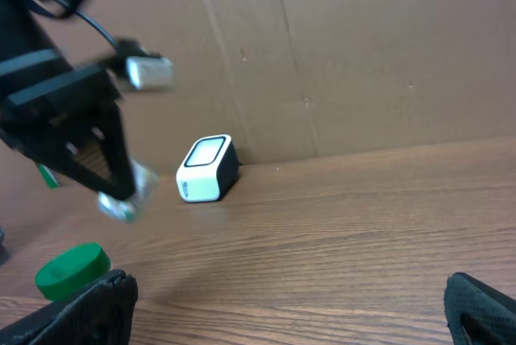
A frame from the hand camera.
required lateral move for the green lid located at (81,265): Left.
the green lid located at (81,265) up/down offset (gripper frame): 15.6 cm down.
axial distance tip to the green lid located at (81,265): 18.7 cm.
